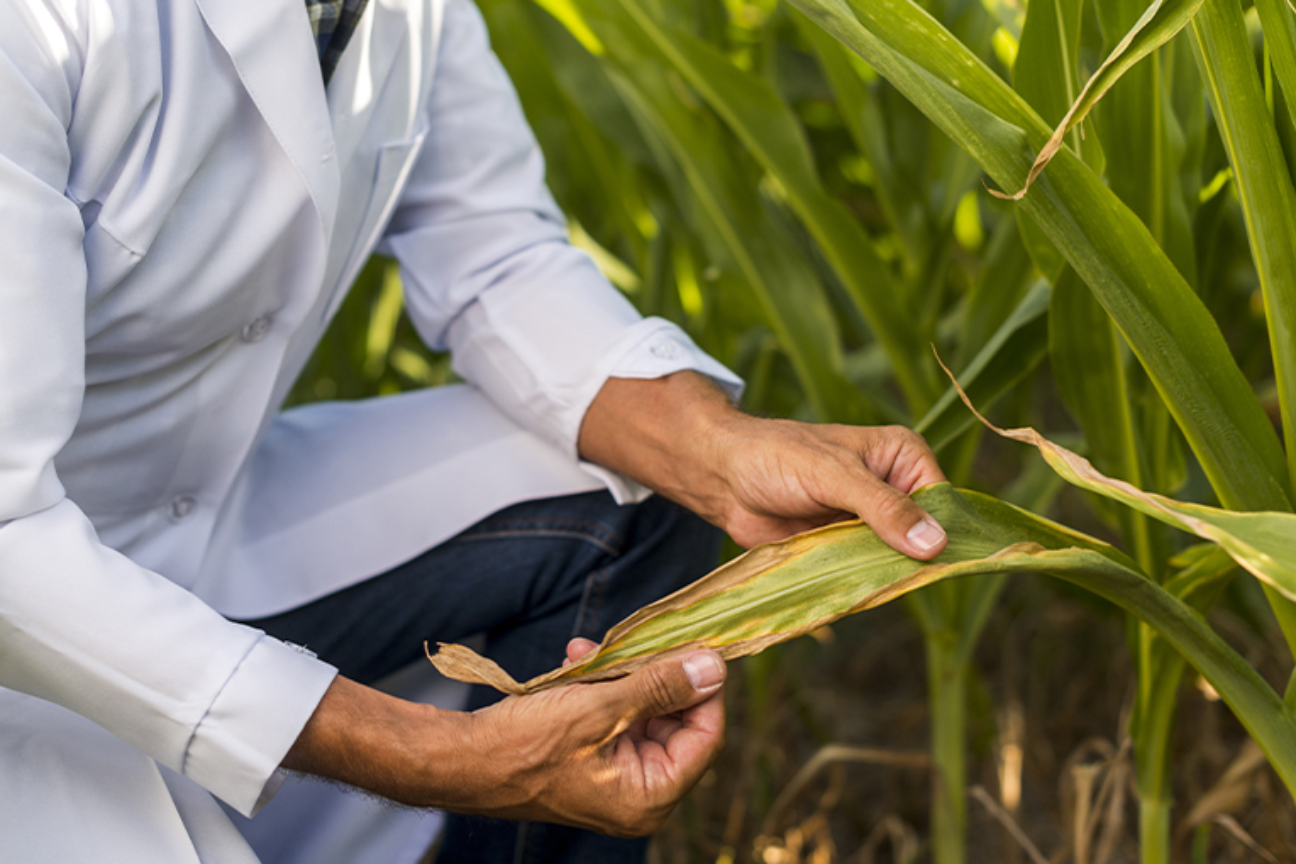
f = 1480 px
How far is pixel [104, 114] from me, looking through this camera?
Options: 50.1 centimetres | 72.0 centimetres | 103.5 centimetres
72.0 centimetres

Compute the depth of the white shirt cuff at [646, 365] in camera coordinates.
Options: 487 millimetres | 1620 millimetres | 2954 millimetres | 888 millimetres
888 millimetres

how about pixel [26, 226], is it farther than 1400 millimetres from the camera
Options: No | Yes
No

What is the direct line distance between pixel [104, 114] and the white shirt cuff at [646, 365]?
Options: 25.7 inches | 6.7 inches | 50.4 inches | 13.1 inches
13.1 inches

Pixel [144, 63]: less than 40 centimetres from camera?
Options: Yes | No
No

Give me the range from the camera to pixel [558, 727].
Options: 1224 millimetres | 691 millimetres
691 millimetres

